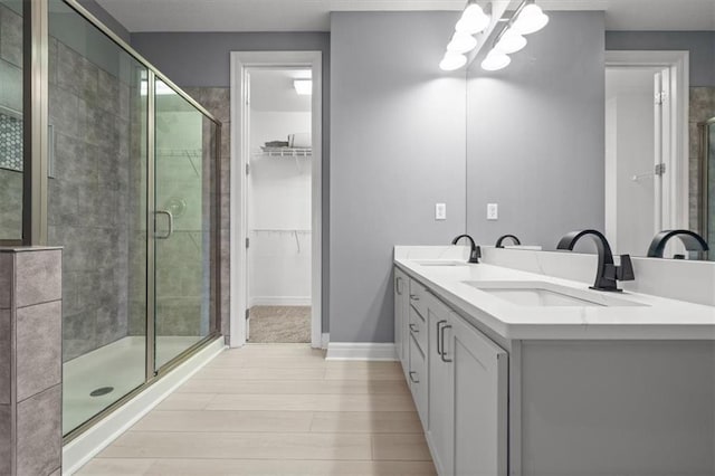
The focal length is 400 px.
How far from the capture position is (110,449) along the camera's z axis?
1665 mm

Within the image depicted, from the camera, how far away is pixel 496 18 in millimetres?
2410

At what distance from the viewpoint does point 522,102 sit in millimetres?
2072

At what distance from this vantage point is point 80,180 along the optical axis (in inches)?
80.6

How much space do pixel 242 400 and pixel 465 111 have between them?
238cm

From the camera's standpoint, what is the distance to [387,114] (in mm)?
2887

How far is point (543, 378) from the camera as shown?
2.26 ft

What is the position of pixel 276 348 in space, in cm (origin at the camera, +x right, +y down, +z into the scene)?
(-65, 88, 321)

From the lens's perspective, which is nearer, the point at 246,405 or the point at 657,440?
the point at 657,440

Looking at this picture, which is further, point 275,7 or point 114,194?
point 275,7

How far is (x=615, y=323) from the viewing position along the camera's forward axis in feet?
2.26

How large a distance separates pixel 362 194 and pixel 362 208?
0.32 ft

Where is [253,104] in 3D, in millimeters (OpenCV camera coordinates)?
(-1276, -1631, 4895)

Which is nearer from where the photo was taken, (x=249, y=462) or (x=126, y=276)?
(x=249, y=462)

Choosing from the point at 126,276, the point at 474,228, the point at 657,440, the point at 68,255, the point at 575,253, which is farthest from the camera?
the point at 474,228

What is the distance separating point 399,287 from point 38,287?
1.80 meters

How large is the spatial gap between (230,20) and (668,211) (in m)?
3.13

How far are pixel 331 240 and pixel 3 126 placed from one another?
184 cm

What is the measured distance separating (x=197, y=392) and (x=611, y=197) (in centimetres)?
224

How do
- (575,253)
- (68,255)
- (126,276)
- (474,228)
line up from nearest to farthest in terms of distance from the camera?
(575,253)
(68,255)
(126,276)
(474,228)

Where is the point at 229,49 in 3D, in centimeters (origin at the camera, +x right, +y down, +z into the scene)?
(-103, -151, 322)

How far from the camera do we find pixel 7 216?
1549 mm

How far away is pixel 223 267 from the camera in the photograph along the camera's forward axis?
3.21 meters
